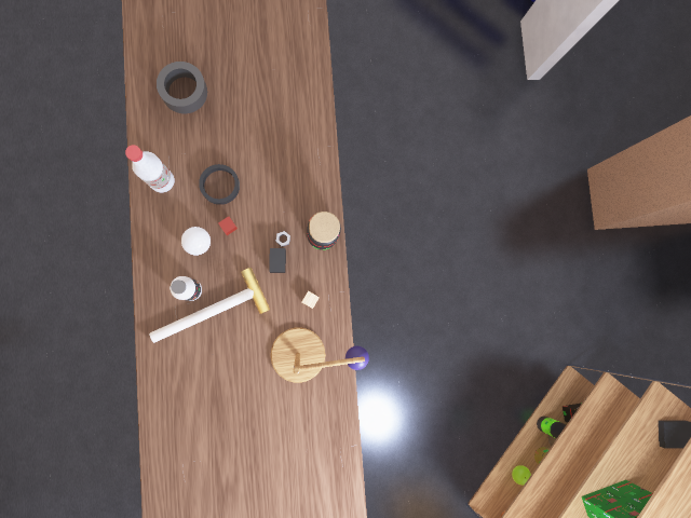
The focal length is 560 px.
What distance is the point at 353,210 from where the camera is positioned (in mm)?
2196

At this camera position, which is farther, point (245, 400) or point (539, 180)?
point (539, 180)

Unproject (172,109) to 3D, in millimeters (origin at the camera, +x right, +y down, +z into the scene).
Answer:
(-424, -366, 1361)

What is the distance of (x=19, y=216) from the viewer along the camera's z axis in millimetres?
2094

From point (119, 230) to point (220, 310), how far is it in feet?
3.33

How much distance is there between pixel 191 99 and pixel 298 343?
25.03 inches

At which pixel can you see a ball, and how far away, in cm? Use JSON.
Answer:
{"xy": [195, 241], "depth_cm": 127.5}

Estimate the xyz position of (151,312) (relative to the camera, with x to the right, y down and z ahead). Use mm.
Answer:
(-459, 126, 1315)

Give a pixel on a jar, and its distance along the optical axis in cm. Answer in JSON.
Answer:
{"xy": [323, 230], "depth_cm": 124.3}

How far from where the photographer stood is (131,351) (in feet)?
6.80

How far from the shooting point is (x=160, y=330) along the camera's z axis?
1289mm

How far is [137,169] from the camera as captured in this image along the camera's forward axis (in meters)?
1.19

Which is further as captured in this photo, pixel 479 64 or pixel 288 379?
pixel 479 64

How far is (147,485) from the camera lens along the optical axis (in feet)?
4.18

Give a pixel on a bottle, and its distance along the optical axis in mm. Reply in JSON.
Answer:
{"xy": [186, 288], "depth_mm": 1206}

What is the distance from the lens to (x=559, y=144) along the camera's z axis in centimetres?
229.4

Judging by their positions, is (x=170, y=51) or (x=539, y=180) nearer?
(x=170, y=51)

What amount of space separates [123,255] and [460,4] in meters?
1.70

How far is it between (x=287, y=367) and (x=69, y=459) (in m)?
1.21

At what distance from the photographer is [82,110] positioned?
2.15 meters
